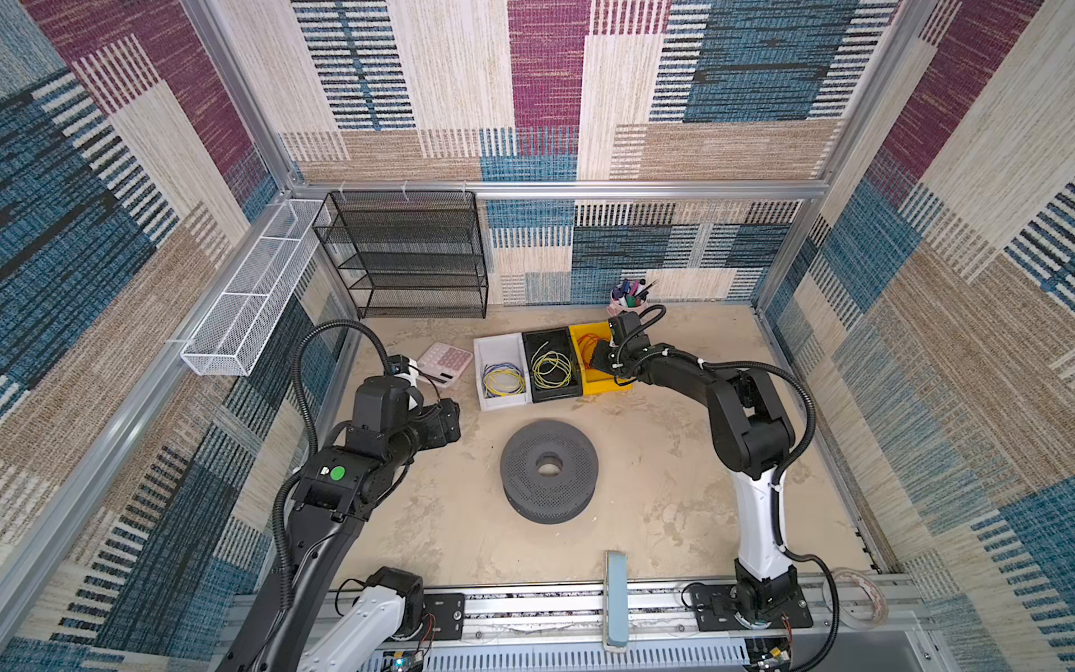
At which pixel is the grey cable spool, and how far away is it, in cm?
(544, 500), 80.9 cm
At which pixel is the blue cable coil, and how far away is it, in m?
(508, 379), 1.016 m
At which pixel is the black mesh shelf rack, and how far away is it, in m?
(415, 254), 1.125 m
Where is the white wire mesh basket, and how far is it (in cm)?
(233, 336), 71.6 cm
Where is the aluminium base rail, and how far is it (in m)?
(548, 626), 0.737 m
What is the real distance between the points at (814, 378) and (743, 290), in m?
0.326
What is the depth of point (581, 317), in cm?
120.4
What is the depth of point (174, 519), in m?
0.648
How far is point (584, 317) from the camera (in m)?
1.202
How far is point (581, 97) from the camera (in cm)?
84.2
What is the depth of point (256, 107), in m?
0.819
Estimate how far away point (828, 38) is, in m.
0.782
